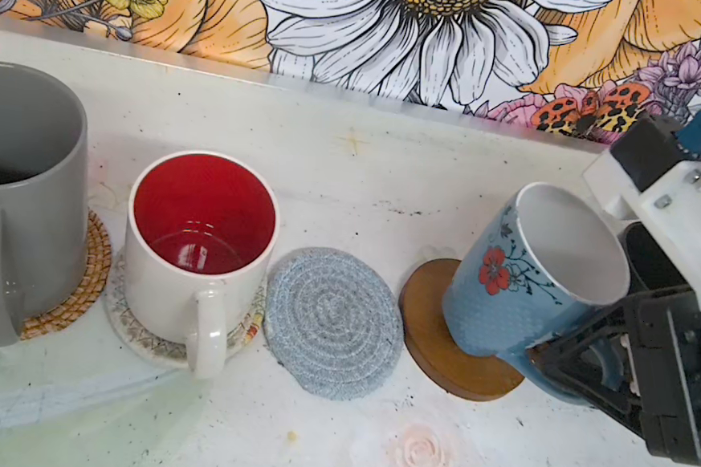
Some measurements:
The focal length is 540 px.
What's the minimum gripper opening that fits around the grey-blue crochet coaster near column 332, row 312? 10.0 cm.
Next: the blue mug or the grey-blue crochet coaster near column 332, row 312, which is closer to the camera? The blue mug.
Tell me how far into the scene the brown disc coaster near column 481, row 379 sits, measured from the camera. 39.1 cm.
